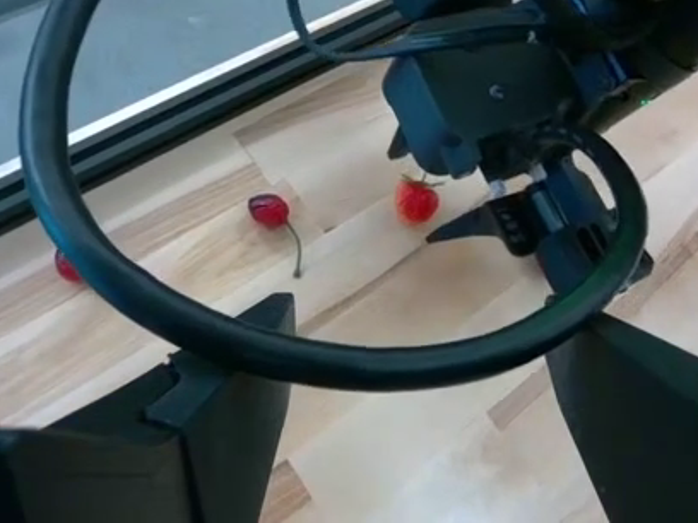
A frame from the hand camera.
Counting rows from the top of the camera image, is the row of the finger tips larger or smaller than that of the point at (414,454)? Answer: smaller
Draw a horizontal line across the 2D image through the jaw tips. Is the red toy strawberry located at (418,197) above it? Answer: yes
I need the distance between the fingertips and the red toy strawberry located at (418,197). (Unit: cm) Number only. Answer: 22.3
